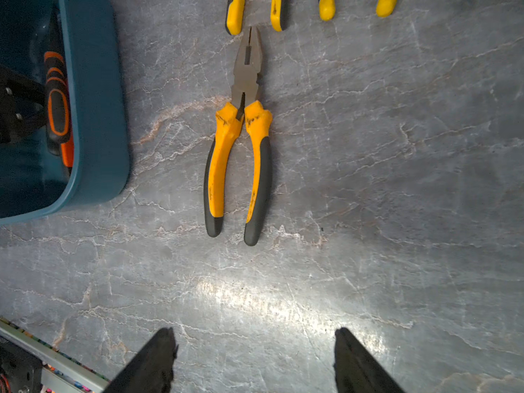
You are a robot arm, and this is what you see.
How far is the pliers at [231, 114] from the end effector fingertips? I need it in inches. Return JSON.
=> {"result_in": 6.2}
